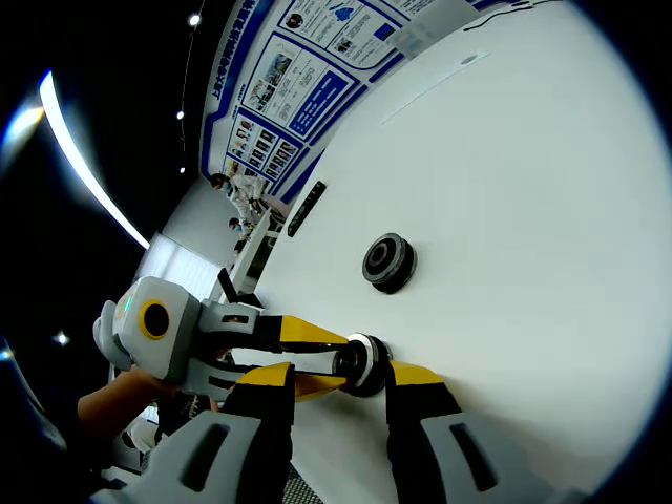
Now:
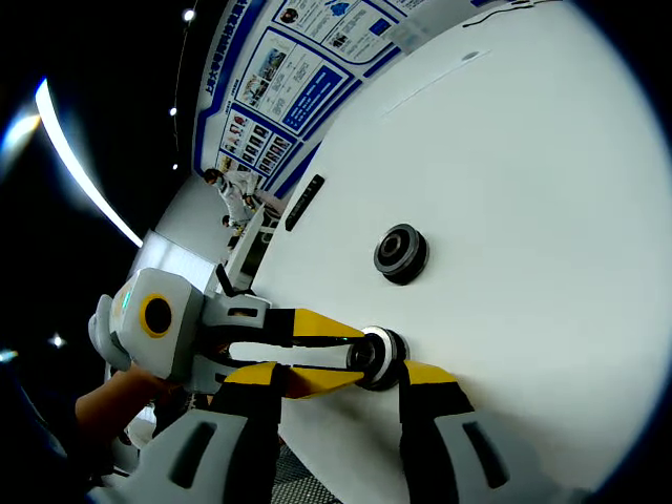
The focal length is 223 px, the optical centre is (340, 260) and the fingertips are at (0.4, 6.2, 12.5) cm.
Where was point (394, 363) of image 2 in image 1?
[376, 369]
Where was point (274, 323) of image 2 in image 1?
[263, 330]
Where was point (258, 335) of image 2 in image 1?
[249, 340]
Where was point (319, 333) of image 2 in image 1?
[304, 339]
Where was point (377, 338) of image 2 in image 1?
[360, 345]
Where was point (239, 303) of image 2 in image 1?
[233, 311]
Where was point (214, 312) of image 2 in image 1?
[210, 319]
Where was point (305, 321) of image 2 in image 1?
[291, 328]
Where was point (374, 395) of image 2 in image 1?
[359, 400]
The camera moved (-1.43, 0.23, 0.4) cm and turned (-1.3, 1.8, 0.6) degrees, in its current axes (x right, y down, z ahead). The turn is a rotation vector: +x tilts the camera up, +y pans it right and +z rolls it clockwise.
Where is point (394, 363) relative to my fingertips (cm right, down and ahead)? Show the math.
In image 1: (376, 369)
Lens distortion: too large to triangulate
Estimated depth ≈ 12.1 cm
Right of the camera ≈ 3.3 cm
Down from the camera ≈ 6.3 cm
From the fingertips = (right, down, depth) - fingertips = (3.3, 6.3, 12.1) - (0.4, 6.2, 12.5) = (2.9, 0.1, -0.4) cm
If I closed now, would that point be between the fingertips? maybe
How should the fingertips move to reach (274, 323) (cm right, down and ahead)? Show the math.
In image 1: (263, 330)
Lens distortion: too large to triangulate
Estimated depth ≈ 14.5 cm
Right of the camera ≈ -4.5 cm
Down from the camera ≈ 4.4 cm
From the fingertips = (right, down, depth) - fingertips = (-4.5, 4.4, 14.5) - (0.4, 6.2, 12.5) = (-4.9, -1.8, 2.0) cm
If I closed now, would that point be between the fingertips? no
